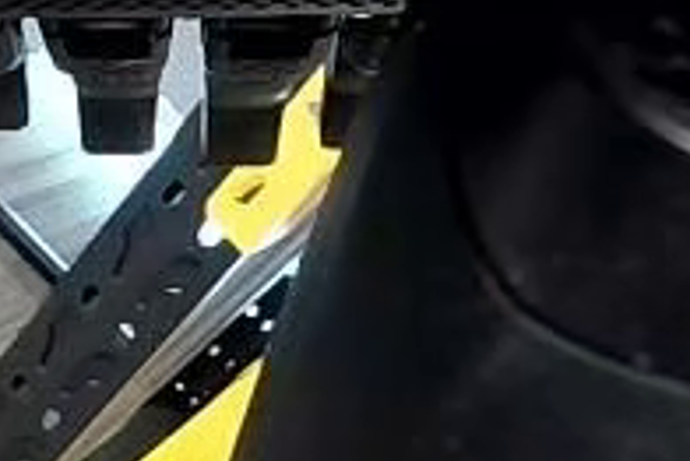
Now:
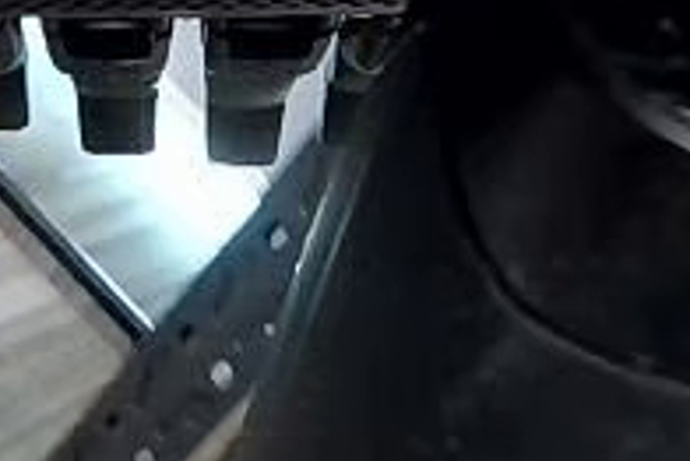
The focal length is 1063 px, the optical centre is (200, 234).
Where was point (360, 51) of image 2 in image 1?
on the gripper
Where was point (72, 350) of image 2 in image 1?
out of view
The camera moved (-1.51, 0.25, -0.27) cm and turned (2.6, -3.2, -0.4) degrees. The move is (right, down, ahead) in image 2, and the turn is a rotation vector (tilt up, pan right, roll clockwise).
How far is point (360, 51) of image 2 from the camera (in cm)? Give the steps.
In image 1: it moves with the camera, so can't triangulate
Estimated depth ≈ 13.8 cm
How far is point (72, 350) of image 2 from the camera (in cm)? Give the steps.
In image 1: out of view, so can't triangulate
Estimated depth ≈ 107.9 cm
